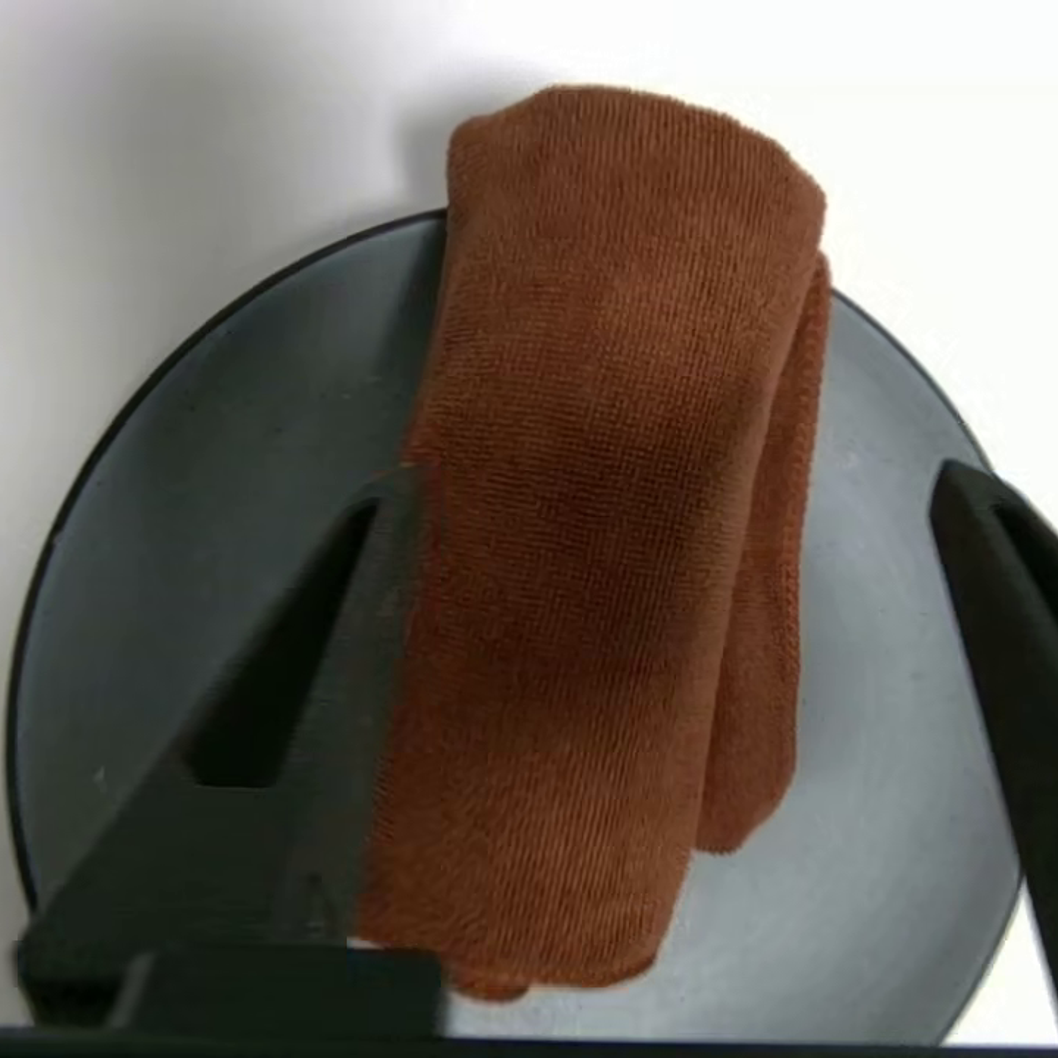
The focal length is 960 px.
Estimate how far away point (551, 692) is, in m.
0.180
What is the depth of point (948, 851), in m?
0.239
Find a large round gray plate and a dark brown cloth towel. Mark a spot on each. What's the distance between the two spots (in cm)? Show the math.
Large round gray plate: at (833, 938), depth: about 23.4 cm
Dark brown cloth towel: at (591, 751), depth: about 17.9 cm
Difference in the image plane: about 8.3 cm
Depth difference = 23.4 - 17.9 = 5.5 cm
Total distance = sqrt(difference in the image plane^2 + depth difference^2) = sqrt(8.3^2 + 5.5^2) = 10.0 cm
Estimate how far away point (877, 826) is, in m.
0.238
